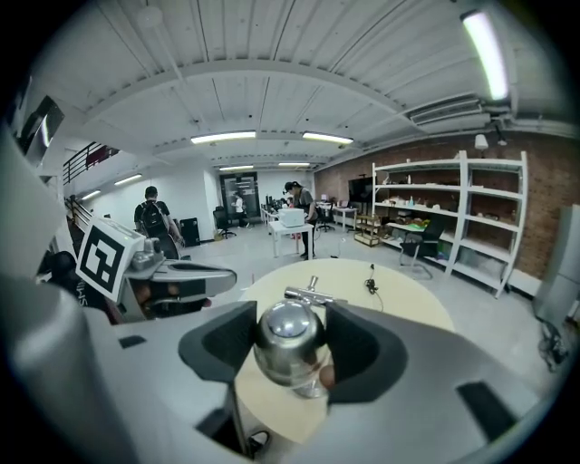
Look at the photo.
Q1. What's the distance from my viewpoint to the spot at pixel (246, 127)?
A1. 246.2 centimetres

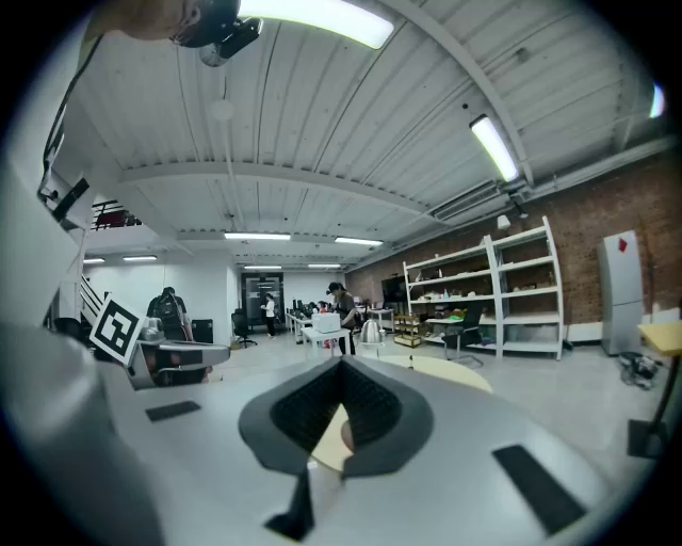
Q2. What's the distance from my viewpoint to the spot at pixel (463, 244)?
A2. 294.5 centimetres

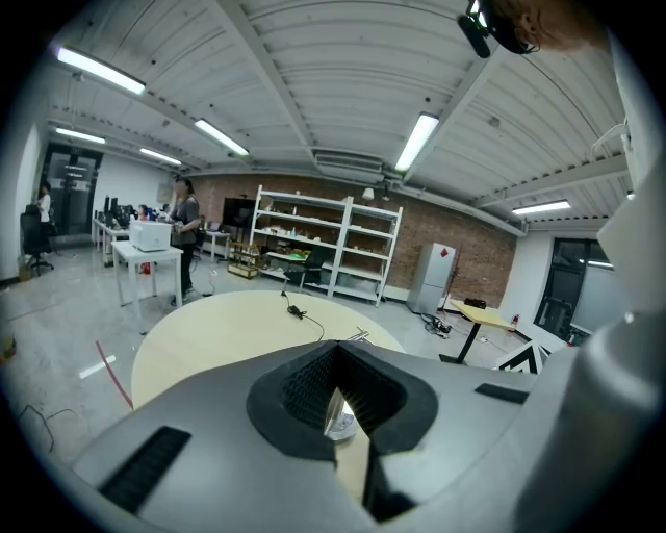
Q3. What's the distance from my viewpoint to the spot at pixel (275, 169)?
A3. 344.7 centimetres

